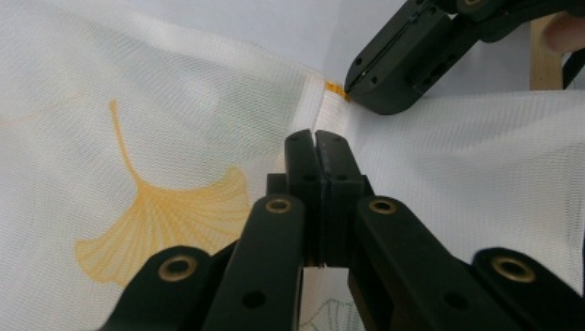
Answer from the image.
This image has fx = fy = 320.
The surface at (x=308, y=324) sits 9.9 centimeters from the camera.
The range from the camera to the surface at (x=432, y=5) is 9.9 centimeters.
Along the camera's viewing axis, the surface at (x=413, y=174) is 12.1 centimeters out.
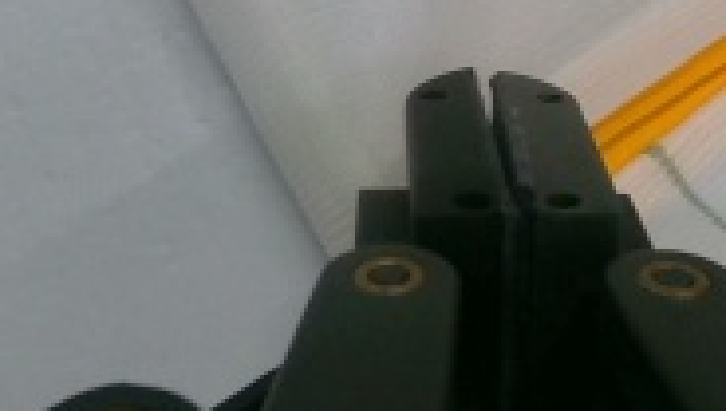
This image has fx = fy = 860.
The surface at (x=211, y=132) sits 11.7 centimeters from the camera.
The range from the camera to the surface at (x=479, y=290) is 8.3 centimeters.
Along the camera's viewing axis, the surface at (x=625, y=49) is 12.8 centimeters out.
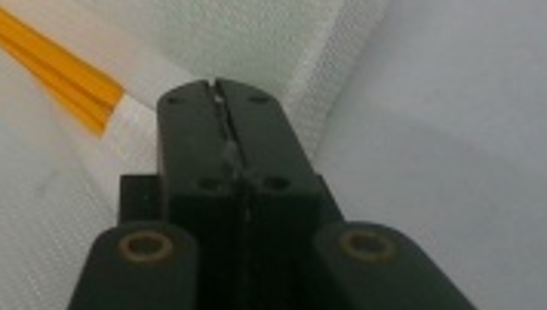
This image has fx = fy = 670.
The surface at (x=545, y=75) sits 10.7 centimeters from the camera.
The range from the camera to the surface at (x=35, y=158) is 10.5 centimeters.
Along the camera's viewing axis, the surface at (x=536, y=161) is 10.4 centimeters out.
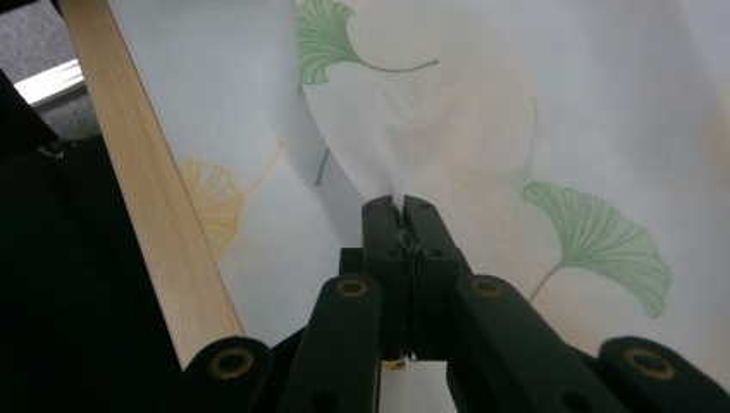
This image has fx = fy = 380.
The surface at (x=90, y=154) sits 24.8 centimeters from the camera.
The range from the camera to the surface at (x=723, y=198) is 13.9 centimeters.
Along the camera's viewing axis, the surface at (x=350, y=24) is 17.3 centimeters out.
